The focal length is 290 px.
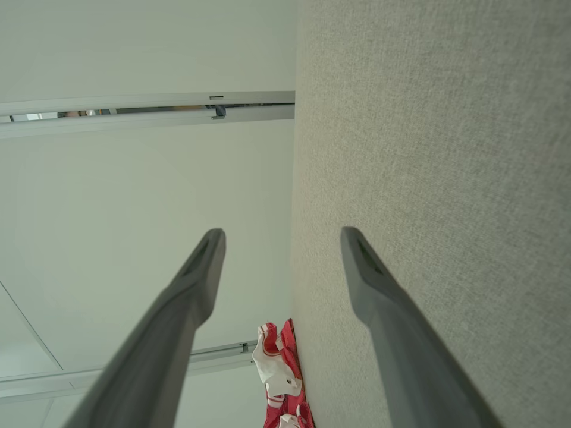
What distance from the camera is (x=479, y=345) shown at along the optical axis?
0.504ft

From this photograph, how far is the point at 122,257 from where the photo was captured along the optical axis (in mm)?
956

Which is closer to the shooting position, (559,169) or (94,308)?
(559,169)

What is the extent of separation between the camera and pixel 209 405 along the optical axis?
107.2 centimetres

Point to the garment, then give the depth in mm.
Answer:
[281,375], 541 mm

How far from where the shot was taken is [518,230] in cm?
12.6

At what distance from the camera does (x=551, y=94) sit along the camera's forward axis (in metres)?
0.106

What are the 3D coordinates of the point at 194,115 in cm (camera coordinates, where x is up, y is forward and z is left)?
(26.2, 76.5, 24.2)

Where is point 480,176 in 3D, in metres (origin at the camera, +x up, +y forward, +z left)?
(0.017, 0.137, -0.089)

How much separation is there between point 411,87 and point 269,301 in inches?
43.37

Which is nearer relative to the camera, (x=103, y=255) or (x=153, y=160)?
(x=153, y=160)

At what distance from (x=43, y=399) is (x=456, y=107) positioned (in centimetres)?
185.1

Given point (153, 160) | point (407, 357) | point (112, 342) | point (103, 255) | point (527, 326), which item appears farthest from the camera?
point (112, 342)

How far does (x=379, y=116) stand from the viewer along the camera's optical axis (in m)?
0.202

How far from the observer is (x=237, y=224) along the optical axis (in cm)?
96.4

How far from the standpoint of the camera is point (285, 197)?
0.945 metres

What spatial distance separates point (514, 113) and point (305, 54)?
0.924 feet

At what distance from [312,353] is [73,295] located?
973mm
